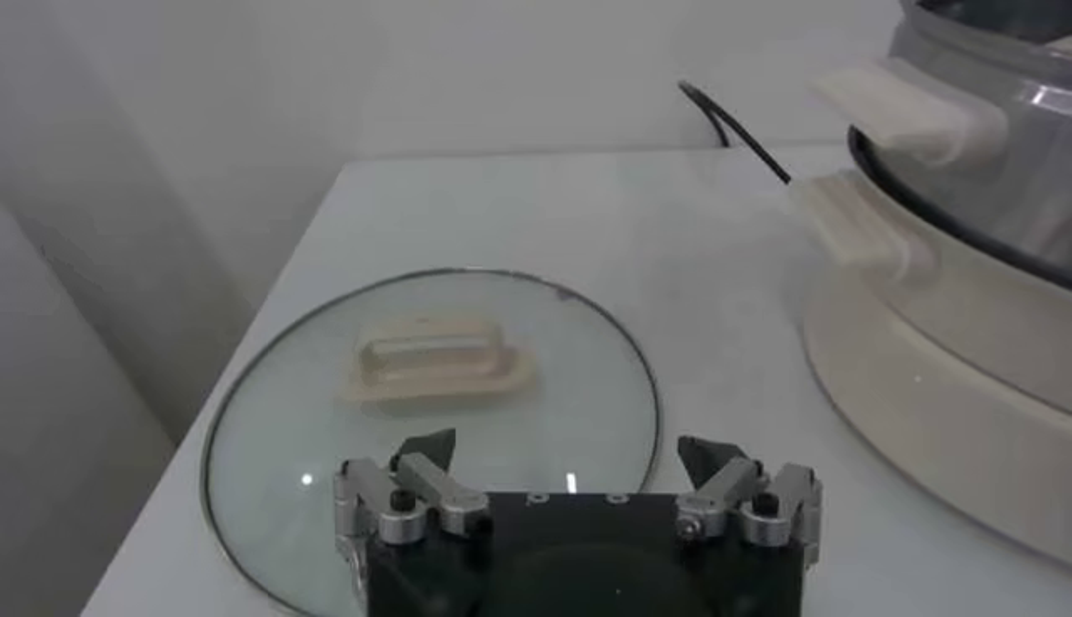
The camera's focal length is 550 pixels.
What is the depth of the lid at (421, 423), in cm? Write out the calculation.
Physical size ≈ 28.0 cm
Edge pixels: (209, 518), (626, 332)
Size in pixels = √((626 - 209)² + (518 - 332)²) = 457 px
Depth = focal length · physical size / size in pixels = 550 · 28.0 / 457 = 33.7 cm
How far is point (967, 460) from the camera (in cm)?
27.1
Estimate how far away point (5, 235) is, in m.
0.510
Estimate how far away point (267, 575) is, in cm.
26.9
